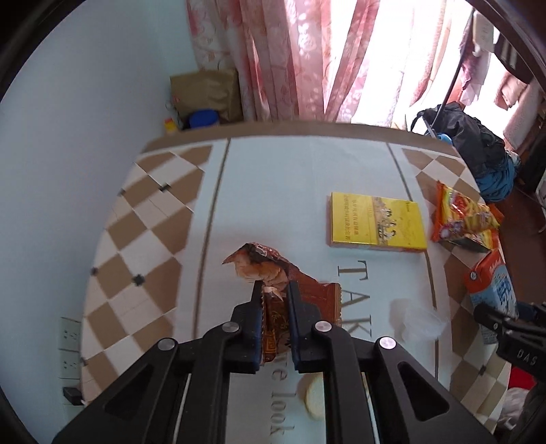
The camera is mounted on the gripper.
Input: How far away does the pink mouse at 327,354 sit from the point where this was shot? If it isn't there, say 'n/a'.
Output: n/a
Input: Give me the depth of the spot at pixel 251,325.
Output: 7.7 cm.
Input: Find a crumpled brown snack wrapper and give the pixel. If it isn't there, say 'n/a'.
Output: 259,266
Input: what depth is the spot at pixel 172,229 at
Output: 20.7 cm.
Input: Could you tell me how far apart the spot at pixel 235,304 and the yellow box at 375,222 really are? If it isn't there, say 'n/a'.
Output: 14.7 cm.
